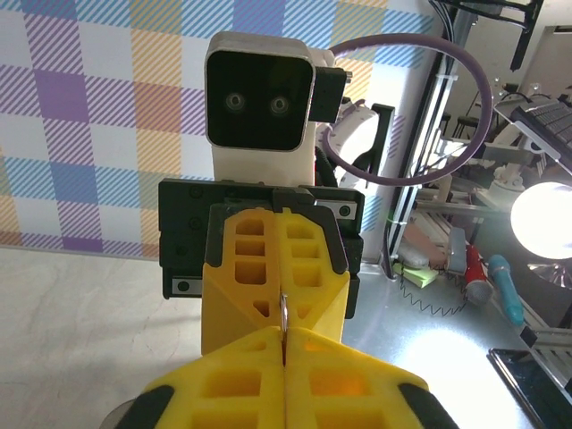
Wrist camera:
### How much distance separates the camera from the point at (x=217, y=189)? Measure in m.
0.159

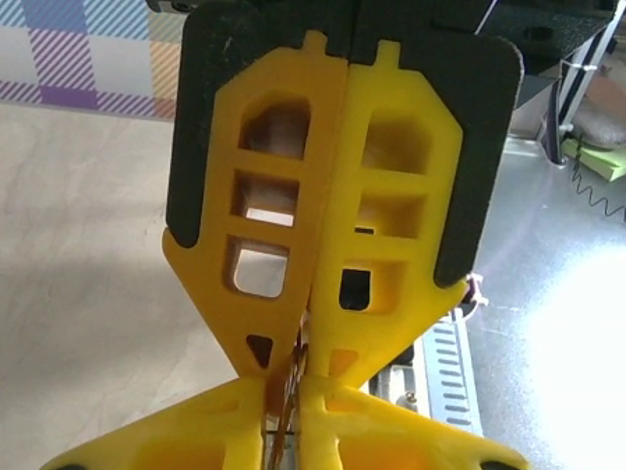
### How much distance separates the camera from the point at (x=128, y=377)? Measure in m.
0.445

